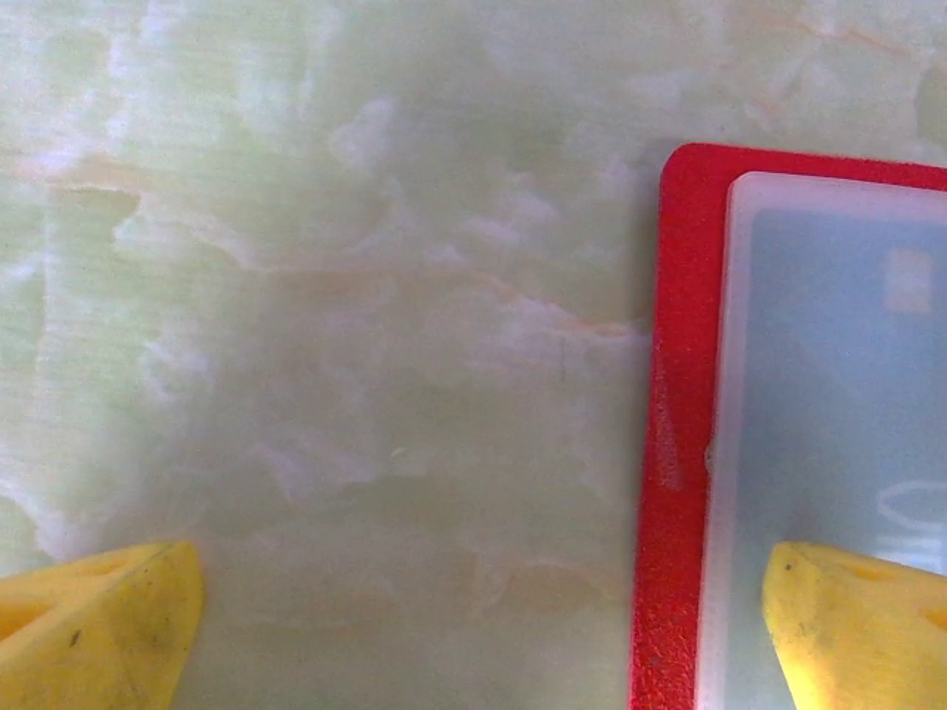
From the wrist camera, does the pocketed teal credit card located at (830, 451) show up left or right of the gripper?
right
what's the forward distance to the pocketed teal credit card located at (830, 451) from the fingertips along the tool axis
0.5 in
